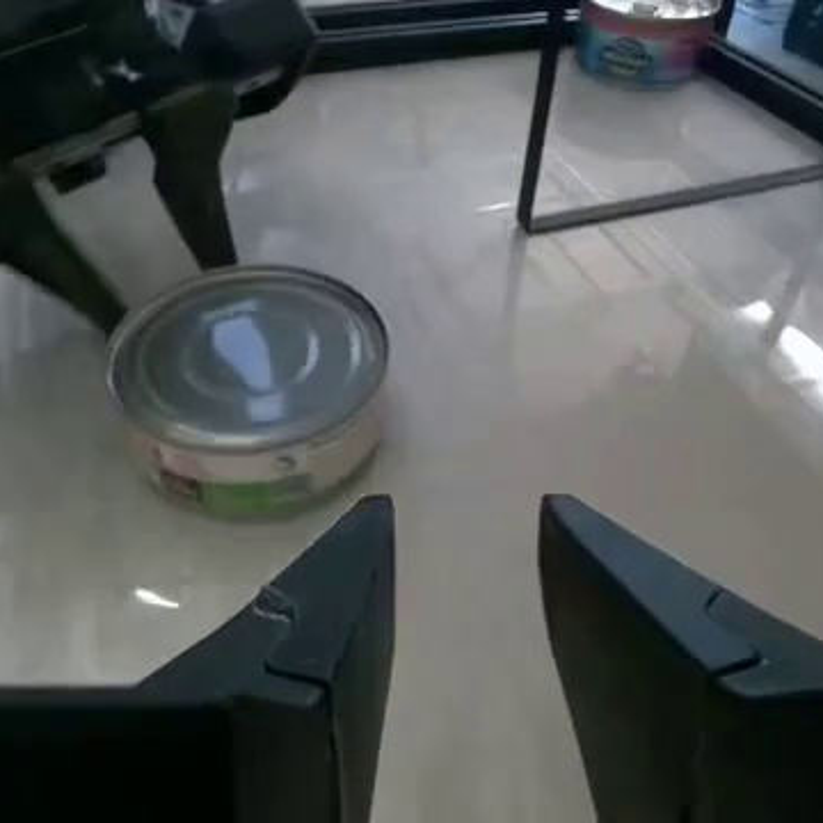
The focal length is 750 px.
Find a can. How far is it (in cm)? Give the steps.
Location: (250, 355)
Edge pixels: (110, 392), (380, 392)
Span in pixels = 380 − 110 = 270 px
True span ≈ 7.9 cm
Distance = focal length × true span ÷ span in pixels = 750 × 7.9 ÷ 270 = 21.9 cm
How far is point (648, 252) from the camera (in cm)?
35.2
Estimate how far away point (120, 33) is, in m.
0.247
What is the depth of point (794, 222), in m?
0.381
